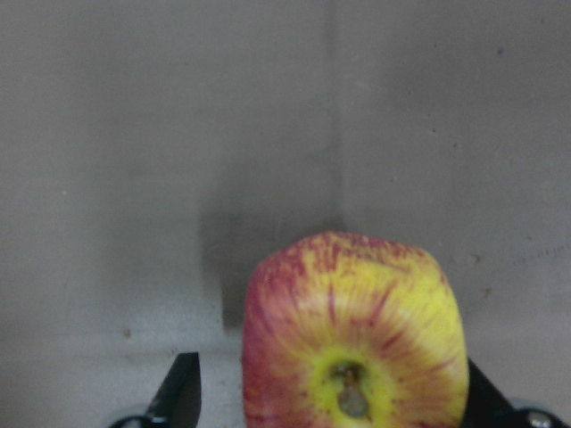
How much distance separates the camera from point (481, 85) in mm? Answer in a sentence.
The depth is 151 mm.

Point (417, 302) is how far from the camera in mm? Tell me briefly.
Estimated at 101 mm.

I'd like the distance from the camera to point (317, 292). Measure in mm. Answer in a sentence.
I'd estimate 103 mm.

